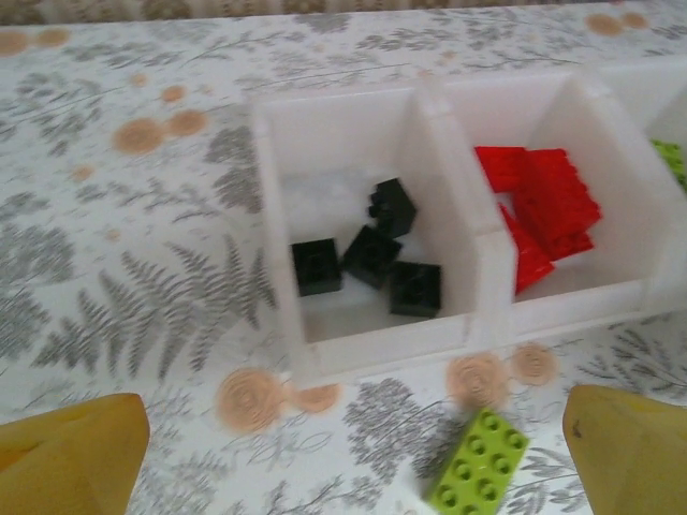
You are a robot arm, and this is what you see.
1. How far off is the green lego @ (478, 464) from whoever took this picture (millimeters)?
About 233 mm
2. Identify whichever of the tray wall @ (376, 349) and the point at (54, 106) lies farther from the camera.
The point at (54, 106)
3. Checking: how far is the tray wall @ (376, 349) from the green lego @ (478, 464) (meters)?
About 0.086 m
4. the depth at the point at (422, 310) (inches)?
About 10.7 in
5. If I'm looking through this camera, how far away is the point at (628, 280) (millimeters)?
About 283 mm
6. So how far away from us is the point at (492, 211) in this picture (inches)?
About 9.5 in
